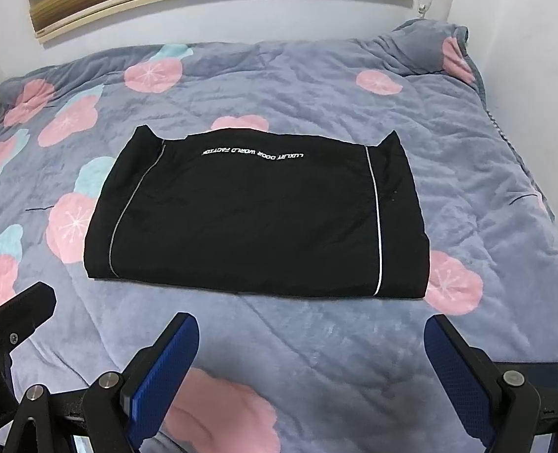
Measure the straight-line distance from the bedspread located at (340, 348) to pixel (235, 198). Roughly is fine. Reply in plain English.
Straight-line distance, the bedspread located at (340, 348) to pixel (235, 198): 267 mm.

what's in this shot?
A black fabric item with white piping and lettering lies on a grey-blue bedspread with pink and pale teal spots, with black gripper parts at the edges of the view.

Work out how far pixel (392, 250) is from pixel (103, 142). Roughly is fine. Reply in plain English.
Between pixel (392, 250) and pixel (103, 142), the distance is 734 mm.

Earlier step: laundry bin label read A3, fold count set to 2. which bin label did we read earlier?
A3

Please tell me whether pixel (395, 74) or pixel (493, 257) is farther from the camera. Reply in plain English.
Of pixel (395, 74) and pixel (493, 257), the more distant from the viewpoint is pixel (395, 74).

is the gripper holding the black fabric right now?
No, the black fabric is lying on the bedspread, clear of the gripper.

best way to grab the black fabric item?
Pinch an edge and lift gently

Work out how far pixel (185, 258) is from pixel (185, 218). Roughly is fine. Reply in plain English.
Taking depth into account, pixel (185, 258) and pixel (185, 218) are 62 mm apart.

